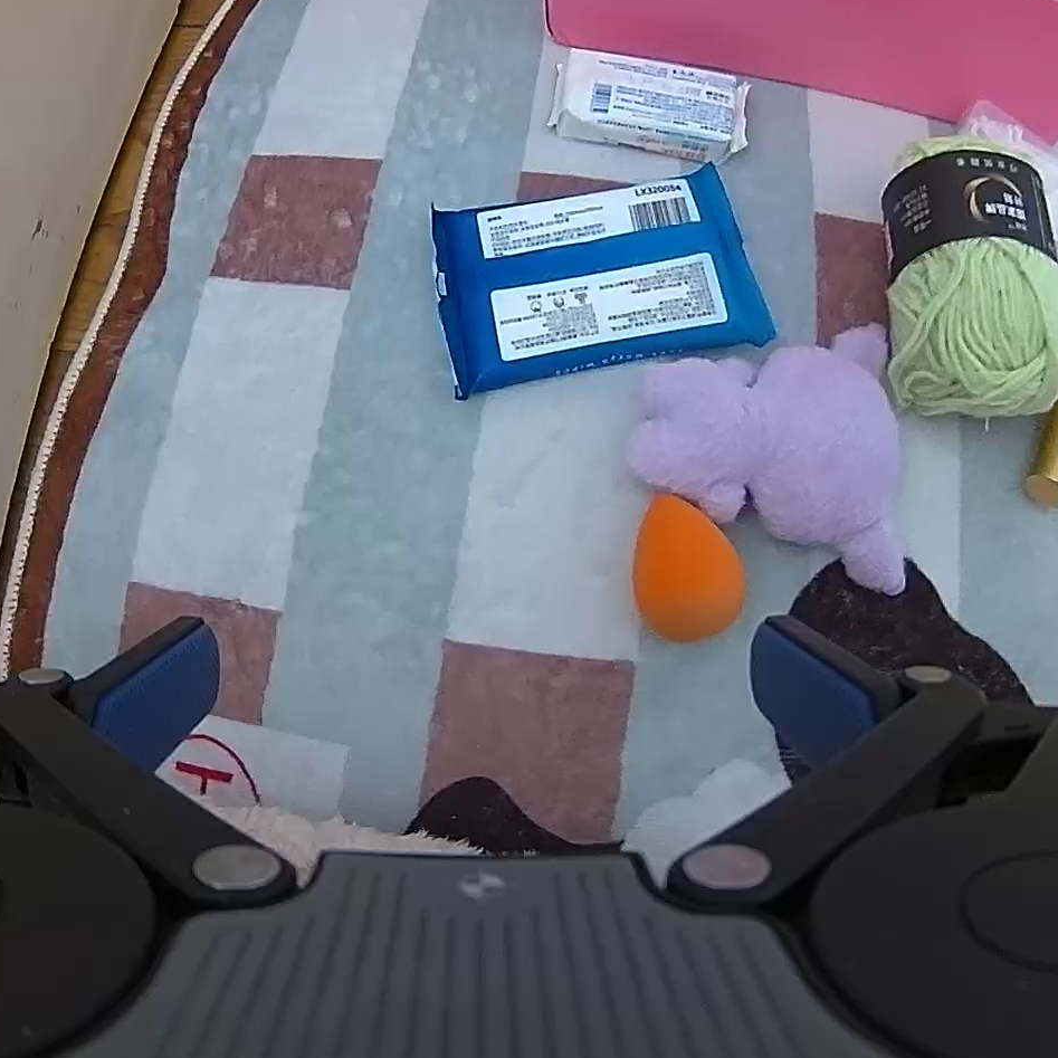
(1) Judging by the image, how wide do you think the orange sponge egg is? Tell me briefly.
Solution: In reality, the orange sponge egg is 4 centimetres wide.
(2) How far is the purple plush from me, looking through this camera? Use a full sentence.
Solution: From where the picture was taken, the purple plush is about 29 centimetres away.
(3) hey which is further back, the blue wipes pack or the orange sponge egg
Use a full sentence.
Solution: Depth comparison of the blue wipes pack and the orange sponge egg: the farther is the blue wipes pack.
